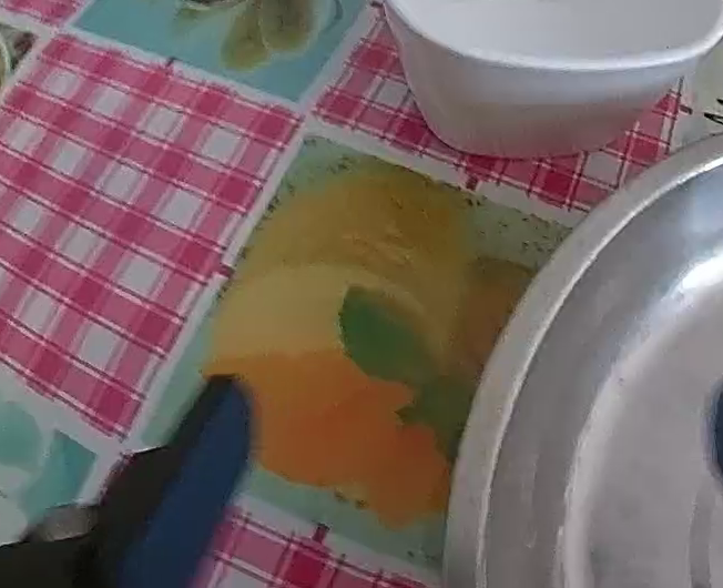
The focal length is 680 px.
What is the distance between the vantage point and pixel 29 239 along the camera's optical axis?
21.6 centimetres

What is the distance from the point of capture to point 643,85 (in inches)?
6.66

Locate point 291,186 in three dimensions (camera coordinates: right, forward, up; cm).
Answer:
(-2.3, 21.9, 3.4)

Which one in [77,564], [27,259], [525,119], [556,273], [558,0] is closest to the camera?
[77,564]

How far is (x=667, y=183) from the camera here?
147 millimetres

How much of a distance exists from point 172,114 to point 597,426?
0.176 metres

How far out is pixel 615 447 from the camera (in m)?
0.148

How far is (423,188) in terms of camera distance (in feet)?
0.715

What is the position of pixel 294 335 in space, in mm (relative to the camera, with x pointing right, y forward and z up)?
(-20, 200, -12)

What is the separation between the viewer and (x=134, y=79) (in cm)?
24.1

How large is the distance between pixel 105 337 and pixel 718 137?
0.604 feet

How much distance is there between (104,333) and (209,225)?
0.158 feet

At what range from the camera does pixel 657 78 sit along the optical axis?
0.165m

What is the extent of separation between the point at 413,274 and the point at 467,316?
21mm

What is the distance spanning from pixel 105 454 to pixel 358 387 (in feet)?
0.255

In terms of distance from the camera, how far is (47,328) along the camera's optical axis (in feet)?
0.664

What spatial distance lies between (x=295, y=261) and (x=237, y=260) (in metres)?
0.018

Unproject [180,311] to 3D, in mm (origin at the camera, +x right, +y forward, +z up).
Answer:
(-56, 204, -6)

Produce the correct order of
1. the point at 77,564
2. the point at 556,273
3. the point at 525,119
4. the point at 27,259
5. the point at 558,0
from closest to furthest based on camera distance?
the point at 77,564, the point at 556,273, the point at 525,119, the point at 27,259, the point at 558,0

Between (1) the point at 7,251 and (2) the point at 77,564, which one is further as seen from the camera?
(1) the point at 7,251

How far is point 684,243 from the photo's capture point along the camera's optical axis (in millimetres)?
157

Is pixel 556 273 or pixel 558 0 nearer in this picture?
pixel 556 273

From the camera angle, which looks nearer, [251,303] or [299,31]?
[251,303]
